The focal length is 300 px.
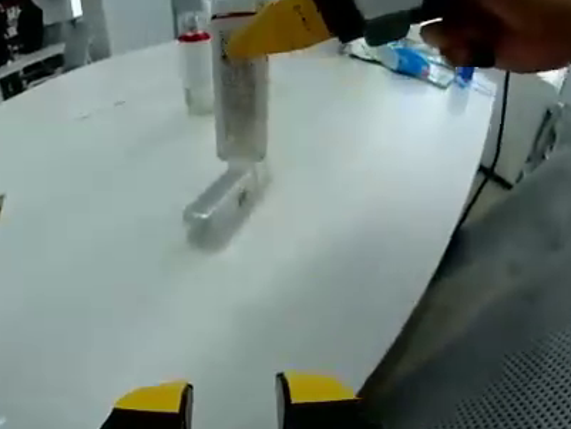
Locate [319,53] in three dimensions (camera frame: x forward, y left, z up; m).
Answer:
(0.892, -0.130, 0.526)

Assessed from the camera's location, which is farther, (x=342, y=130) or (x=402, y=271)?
(x=342, y=130)

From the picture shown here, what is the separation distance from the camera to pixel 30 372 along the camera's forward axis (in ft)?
0.431

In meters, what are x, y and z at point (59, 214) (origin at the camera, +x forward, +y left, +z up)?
(0.252, 0.234, 0.004)

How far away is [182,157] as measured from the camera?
34.1 cm

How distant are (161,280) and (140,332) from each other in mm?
47

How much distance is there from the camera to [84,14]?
1980 millimetres

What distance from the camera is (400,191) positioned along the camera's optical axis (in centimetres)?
32.9

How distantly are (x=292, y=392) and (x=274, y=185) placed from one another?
23.9cm

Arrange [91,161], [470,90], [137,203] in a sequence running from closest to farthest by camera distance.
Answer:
1. [137,203]
2. [91,161]
3. [470,90]

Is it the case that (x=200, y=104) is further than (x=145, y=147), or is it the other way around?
(x=200, y=104)

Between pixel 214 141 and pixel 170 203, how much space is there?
12.8 centimetres

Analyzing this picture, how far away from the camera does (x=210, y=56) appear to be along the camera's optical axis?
0.384 metres

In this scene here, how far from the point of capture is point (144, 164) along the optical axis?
327 millimetres

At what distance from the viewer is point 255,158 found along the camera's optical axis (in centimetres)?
16.4

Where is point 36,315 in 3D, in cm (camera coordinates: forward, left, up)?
(16.5, 19.1, -7.7)

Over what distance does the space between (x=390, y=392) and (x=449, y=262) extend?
15.0cm

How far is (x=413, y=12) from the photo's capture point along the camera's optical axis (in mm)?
115

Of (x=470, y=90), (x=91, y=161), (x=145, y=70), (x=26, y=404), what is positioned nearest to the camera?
(x=26, y=404)

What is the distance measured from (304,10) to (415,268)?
0.215 m

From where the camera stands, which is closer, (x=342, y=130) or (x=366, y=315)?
(x=366, y=315)

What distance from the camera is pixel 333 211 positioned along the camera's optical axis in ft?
0.947

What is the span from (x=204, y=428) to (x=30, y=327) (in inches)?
6.11
